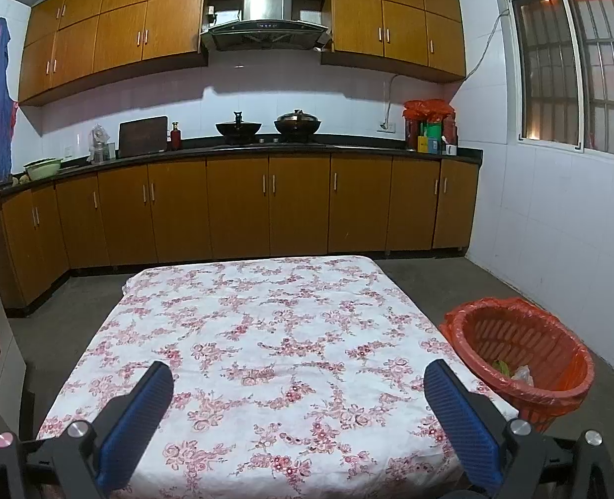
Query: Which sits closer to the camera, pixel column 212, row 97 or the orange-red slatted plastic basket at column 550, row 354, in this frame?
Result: the orange-red slatted plastic basket at column 550, row 354
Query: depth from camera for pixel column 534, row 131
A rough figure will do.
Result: around 5 feet
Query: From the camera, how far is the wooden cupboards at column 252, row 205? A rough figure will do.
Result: around 6 feet
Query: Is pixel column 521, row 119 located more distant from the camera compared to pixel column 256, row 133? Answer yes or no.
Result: no
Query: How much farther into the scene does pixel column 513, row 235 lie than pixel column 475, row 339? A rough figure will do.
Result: around 4 feet
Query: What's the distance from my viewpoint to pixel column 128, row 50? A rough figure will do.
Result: around 5 feet
